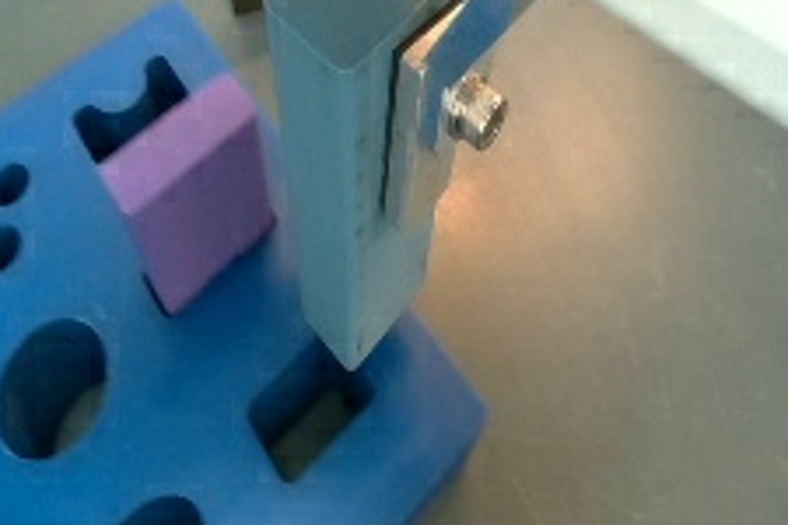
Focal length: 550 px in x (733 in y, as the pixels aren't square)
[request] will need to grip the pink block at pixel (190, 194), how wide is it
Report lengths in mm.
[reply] Best guess: 50 mm.
